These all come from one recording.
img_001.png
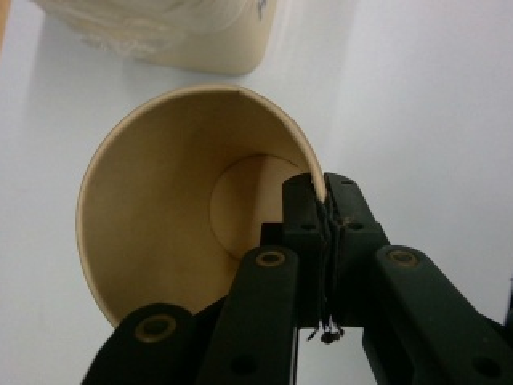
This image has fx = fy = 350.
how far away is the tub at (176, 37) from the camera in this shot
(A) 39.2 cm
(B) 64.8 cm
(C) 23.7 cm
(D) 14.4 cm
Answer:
C
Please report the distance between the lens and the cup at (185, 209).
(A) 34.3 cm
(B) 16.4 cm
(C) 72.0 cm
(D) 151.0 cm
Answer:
B
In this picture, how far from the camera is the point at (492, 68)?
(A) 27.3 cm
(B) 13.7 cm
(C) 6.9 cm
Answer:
A
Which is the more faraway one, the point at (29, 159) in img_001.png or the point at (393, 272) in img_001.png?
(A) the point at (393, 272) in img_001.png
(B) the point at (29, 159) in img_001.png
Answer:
B
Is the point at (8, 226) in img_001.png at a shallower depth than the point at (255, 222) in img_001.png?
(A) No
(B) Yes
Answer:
A
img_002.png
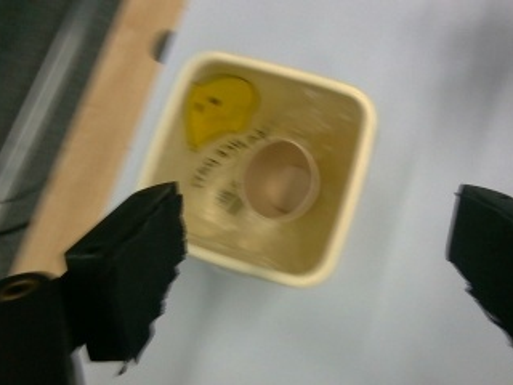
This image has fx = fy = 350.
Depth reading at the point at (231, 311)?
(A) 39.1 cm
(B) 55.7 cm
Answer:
A
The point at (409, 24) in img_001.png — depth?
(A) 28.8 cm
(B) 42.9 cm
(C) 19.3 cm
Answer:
A
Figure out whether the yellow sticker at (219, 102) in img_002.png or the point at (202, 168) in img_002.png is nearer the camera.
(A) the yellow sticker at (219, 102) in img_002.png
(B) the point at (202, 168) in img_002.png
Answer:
A
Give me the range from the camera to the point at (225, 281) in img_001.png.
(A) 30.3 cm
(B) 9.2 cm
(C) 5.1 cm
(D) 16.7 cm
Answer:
D
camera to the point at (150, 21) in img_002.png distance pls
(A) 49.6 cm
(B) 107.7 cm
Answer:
A
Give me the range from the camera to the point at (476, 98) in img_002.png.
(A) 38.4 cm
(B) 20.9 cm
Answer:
A
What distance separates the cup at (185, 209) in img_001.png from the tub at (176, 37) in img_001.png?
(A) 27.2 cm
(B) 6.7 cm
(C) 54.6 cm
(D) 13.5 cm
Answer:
D
